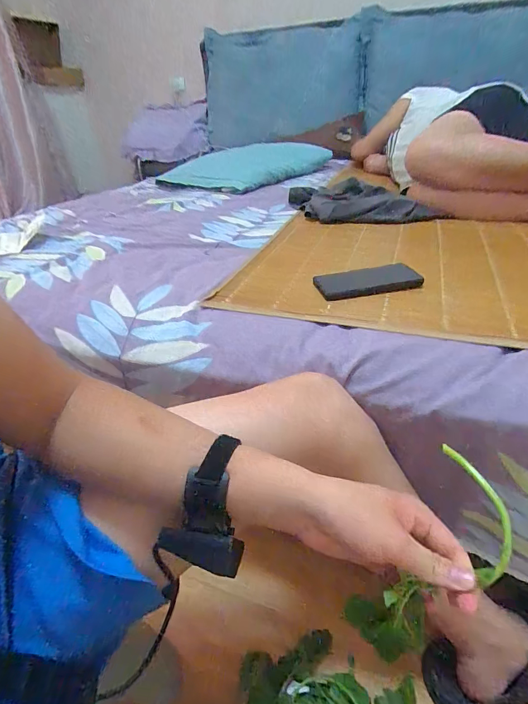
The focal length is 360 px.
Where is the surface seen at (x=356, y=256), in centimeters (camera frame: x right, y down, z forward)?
(20.4, -21.0, 80.6)

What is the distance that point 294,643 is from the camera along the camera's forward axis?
2.019ft

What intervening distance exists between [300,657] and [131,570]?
0.439 metres

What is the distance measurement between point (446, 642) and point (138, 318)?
26.59 inches

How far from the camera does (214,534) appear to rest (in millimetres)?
309

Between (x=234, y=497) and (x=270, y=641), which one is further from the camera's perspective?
(x=270, y=641)

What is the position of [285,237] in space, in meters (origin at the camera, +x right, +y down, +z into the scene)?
(0.049, -0.261, 0.833)

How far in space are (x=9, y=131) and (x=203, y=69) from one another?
1092mm

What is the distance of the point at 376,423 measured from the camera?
0.450m

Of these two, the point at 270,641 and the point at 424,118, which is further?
the point at 424,118

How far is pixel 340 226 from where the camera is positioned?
2.910 ft

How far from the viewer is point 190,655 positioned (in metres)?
0.609

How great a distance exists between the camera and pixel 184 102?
225.6 centimetres

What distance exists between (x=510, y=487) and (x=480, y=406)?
11.7cm

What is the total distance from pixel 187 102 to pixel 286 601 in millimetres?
2603

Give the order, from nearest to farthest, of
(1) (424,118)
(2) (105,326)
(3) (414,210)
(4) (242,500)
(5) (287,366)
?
(4) (242,500) → (5) (287,366) → (2) (105,326) → (3) (414,210) → (1) (424,118)

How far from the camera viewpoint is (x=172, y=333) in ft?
1.793

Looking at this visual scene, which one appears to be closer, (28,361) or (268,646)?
(28,361)

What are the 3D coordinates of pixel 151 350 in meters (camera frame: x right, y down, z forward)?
(-0.166, -0.002, 0.537)

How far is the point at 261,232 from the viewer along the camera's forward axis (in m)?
0.880

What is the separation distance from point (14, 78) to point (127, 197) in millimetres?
1346

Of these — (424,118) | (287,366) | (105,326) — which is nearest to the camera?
(287,366)

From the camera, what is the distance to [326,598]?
0.656m
